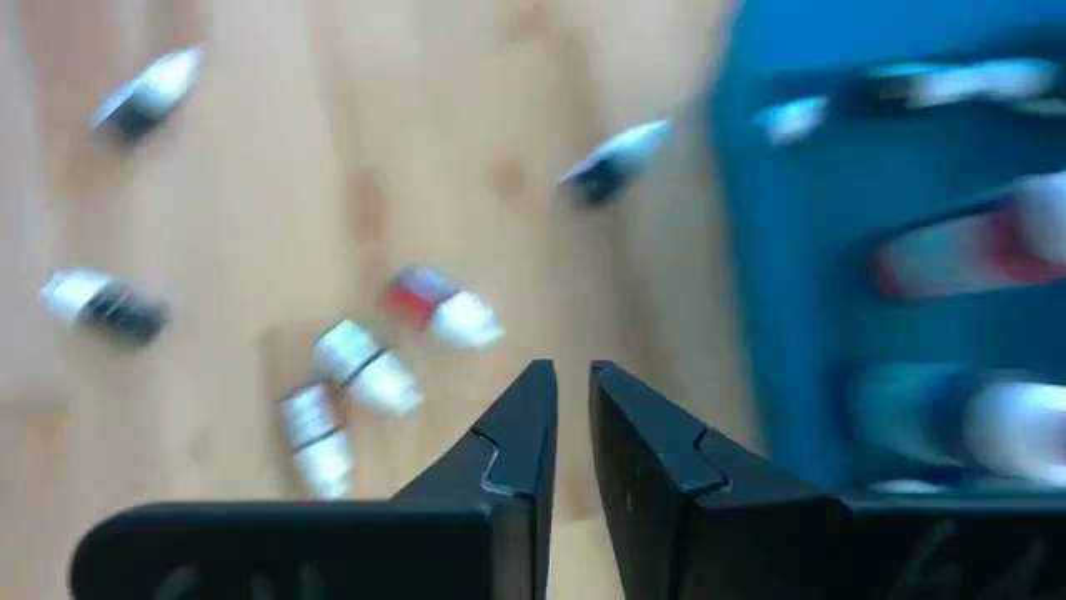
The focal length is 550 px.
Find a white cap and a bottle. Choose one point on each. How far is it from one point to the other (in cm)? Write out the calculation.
White cap: at (383, 389), depth: about 22.7 cm
Bottle: at (357, 364), depth: about 22.6 cm
Gap across the image: about 1.5 cm
Depth gap = 22.7 - 22.6 = 0.1 cm
Straight-line distance = sqrt(gap across the image^2 + depth gap^2) = sqrt(1.5^2 + 0.1^2) = 1.5 cm
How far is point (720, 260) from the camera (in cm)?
24.8
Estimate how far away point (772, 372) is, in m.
0.23
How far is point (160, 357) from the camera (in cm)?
24.2
